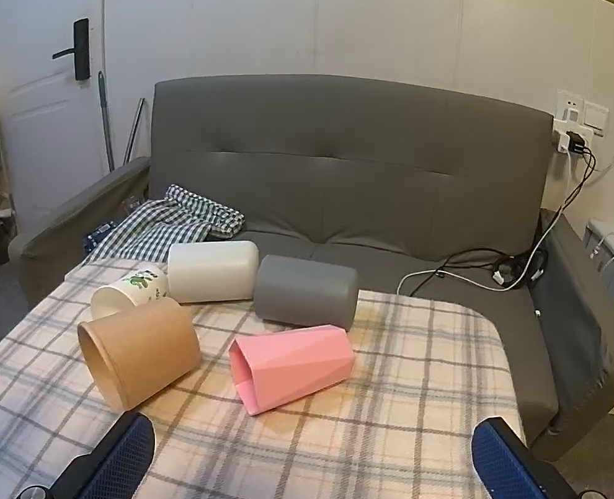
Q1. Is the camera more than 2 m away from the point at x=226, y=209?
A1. no

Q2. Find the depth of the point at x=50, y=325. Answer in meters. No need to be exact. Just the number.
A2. 0.39

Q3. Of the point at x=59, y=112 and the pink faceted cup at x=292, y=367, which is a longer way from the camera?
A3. point at x=59, y=112

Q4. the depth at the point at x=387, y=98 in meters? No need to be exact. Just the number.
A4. 0.89

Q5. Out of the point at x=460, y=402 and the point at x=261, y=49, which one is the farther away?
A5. point at x=261, y=49

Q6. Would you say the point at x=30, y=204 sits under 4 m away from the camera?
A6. yes

